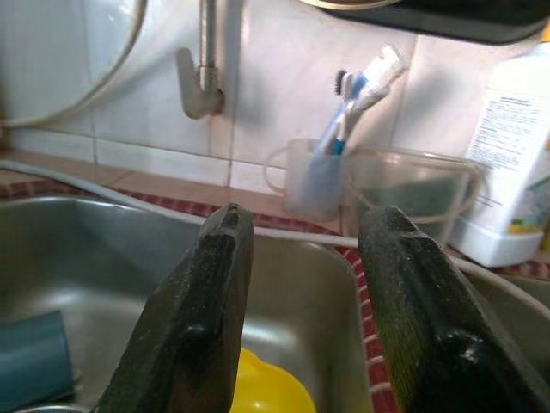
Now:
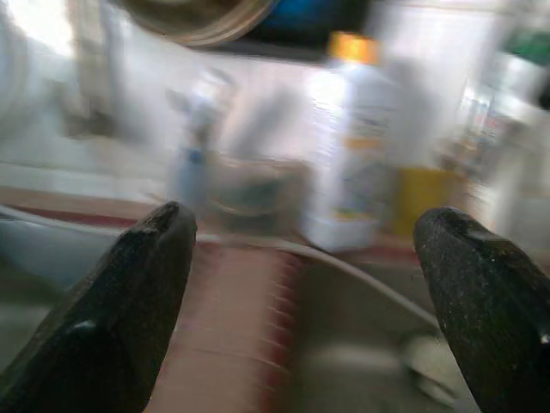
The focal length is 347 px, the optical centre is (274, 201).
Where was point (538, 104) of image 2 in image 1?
out of view
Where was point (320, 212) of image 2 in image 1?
[488, 222]
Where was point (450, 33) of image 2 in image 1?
out of view
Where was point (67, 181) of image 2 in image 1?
[164, 161]
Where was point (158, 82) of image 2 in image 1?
[287, 54]
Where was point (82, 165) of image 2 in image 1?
[184, 144]
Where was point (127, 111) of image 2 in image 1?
[245, 86]
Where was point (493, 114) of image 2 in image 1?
out of view
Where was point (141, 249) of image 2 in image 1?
on the gripper
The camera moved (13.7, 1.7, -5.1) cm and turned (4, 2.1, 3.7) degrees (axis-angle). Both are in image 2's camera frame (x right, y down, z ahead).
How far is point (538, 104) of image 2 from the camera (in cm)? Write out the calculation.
In image 1: out of view, so can't triangulate
Depth by eye: about 34.5 cm
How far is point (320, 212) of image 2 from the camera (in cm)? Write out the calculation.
In image 1: (488, 222)
Lens distortion: small
Corrected for the turn = (488, 222) rotated by (-4, -2.1, -3.7) degrees = (474, 232)
Shift in x = 474 - 320 = 154 px
Pixels from centre = 474 - 274 = 200 px
Depth = (focal length * move right - pixels from centre * move ahead) / shift = (347 * 13.7 - 200 * (-5.1)) / 154 = (4753.9 - (-1020)) / 154 = 5773.9 / 154 = 37.5 cm
